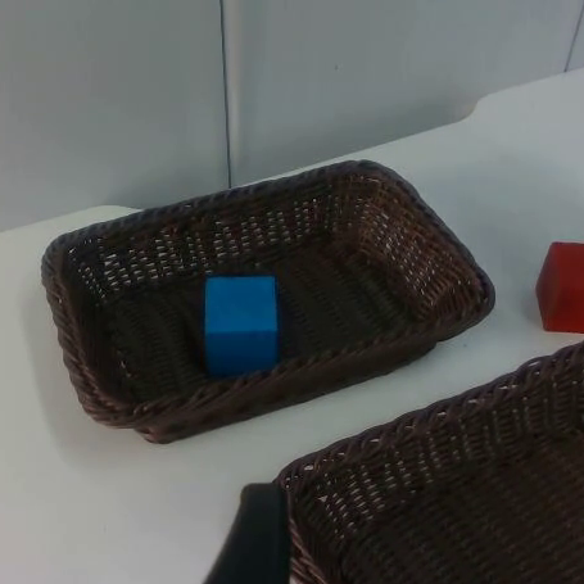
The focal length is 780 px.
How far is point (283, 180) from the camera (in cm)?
63.6
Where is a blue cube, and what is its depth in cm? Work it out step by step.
Position in the image: (240, 302)
Endpoints: (206, 326), (276, 326)
Apparent size = 276 - 206 = 70 px
Actual size: about 4.7 cm
Distance from the camera = focal length * actual size / apparent size = 780 * 4.7 / 70 = 52.4 cm
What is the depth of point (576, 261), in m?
0.591
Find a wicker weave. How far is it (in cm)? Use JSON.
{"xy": [377, 283], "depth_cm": 62.6}
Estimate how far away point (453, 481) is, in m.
0.502
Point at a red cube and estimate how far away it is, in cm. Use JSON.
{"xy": [583, 288], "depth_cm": 57.3}
